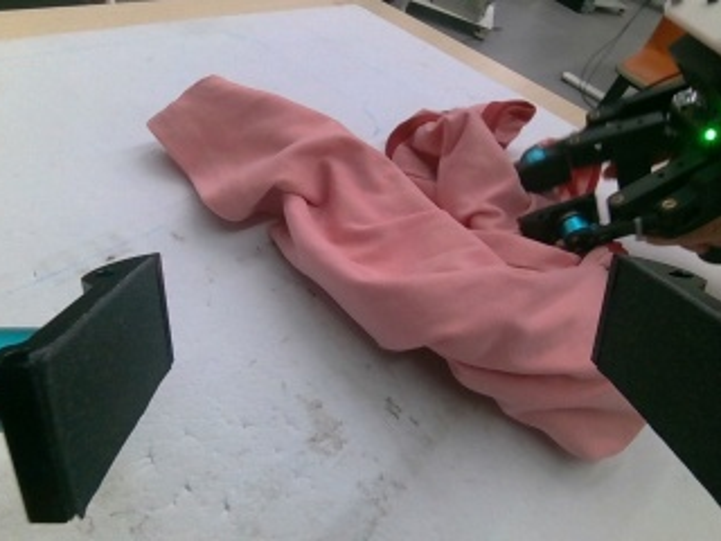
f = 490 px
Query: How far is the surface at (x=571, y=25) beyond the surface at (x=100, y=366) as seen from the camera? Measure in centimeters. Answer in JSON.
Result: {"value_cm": 339.4}
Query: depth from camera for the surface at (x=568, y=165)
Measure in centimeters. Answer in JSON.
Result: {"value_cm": 29.1}
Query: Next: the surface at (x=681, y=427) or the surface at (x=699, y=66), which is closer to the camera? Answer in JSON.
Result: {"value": "surface at (x=681, y=427)"}
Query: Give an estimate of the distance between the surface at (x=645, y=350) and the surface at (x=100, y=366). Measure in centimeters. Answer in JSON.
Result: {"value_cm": 9.3}
